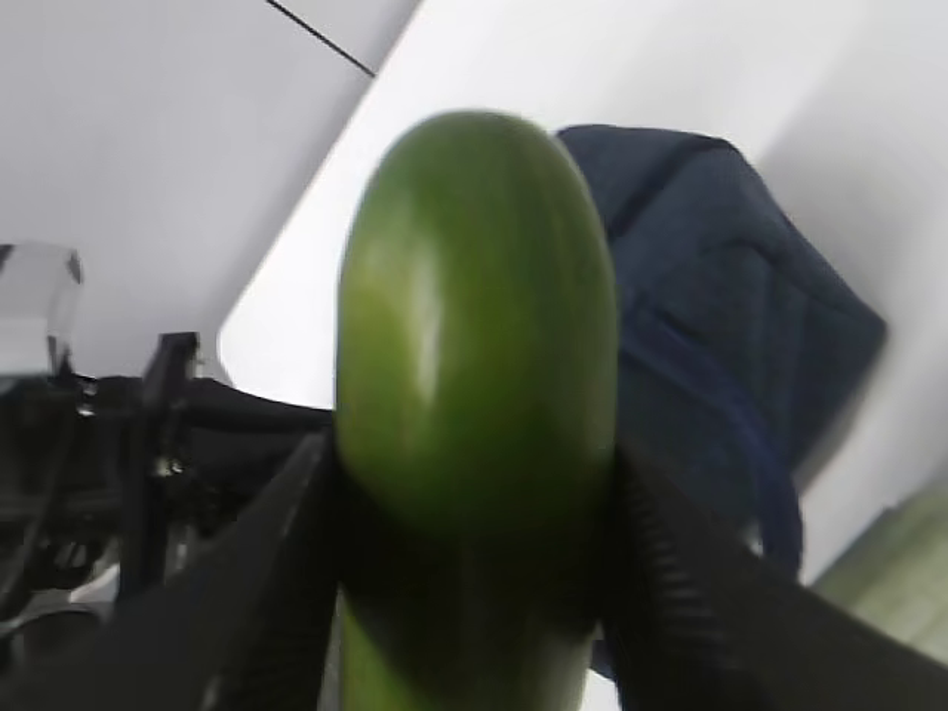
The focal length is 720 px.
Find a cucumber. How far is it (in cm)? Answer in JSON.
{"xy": [479, 322], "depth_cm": 8.3}
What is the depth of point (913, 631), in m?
0.279
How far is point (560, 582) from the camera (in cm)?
9.5
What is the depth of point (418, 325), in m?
0.085
